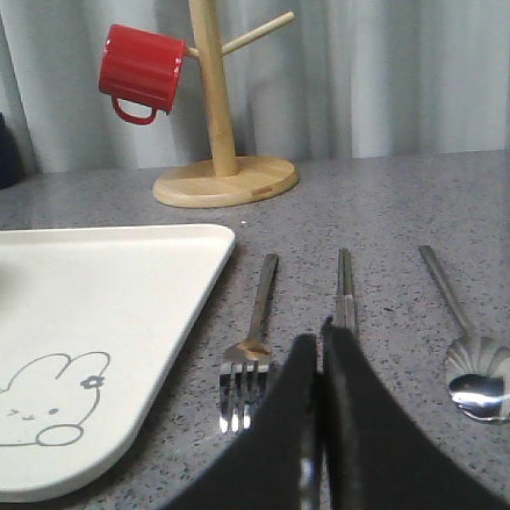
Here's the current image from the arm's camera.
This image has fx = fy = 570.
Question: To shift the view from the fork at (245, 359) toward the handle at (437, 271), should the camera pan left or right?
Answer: Right.

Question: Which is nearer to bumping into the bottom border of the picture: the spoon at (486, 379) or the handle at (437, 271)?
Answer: The spoon.

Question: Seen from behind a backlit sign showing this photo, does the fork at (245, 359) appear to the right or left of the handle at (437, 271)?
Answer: Right.

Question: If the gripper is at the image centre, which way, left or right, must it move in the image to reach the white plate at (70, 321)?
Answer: Left.

